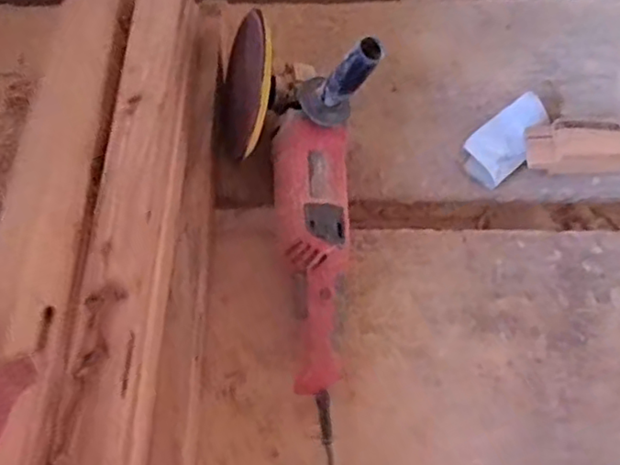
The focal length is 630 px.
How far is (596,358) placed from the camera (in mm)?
717

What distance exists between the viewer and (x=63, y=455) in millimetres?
536

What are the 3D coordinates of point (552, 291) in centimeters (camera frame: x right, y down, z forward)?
(28.4, 6.9, 74.3)

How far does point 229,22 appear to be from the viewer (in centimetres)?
82.3

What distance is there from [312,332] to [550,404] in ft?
0.91

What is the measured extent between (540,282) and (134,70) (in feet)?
1.70

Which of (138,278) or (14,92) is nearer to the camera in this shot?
(138,278)

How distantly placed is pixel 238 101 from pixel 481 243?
1.121ft

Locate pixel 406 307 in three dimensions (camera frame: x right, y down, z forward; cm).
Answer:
(11.4, 8.9, 74.6)

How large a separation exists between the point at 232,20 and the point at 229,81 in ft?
0.31

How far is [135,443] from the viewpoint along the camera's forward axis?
595 mm

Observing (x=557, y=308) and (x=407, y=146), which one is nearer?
(x=557, y=308)

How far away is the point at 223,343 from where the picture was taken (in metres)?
0.73

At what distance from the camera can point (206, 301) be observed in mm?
742

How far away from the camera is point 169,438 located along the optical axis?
65.1 cm

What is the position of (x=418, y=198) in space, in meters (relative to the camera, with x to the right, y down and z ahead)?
(0.139, -0.043, 0.807)

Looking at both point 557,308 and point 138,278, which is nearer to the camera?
point 138,278

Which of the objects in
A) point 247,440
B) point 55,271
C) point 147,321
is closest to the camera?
point 55,271

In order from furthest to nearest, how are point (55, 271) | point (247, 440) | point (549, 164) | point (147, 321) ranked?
1. point (549, 164)
2. point (247, 440)
3. point (147, 321)
4. point (55, 271)

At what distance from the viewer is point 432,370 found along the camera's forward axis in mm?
723

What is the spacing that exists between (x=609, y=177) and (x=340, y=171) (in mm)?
346

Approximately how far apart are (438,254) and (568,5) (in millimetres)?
436

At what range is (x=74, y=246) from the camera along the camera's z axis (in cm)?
58.4
